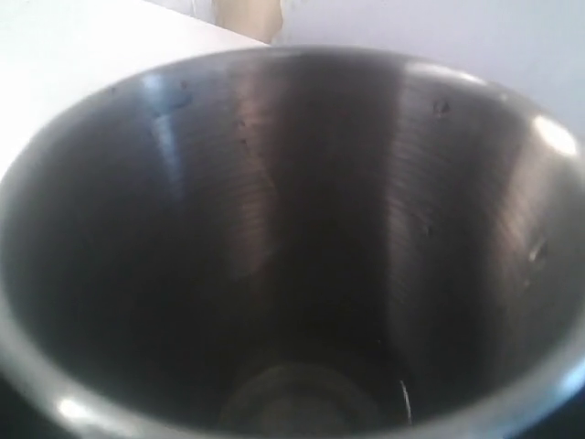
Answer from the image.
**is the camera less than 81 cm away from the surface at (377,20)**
yes

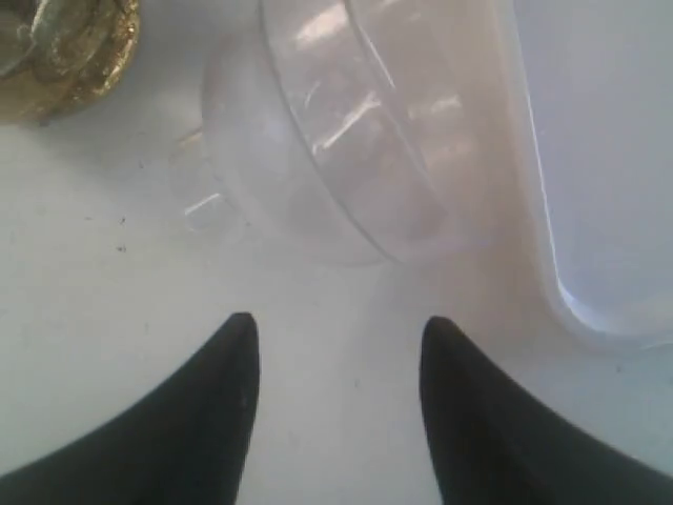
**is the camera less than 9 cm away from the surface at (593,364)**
no

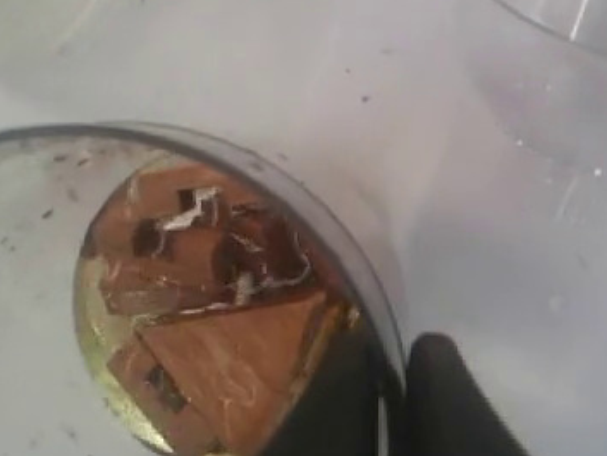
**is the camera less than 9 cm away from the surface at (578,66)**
no

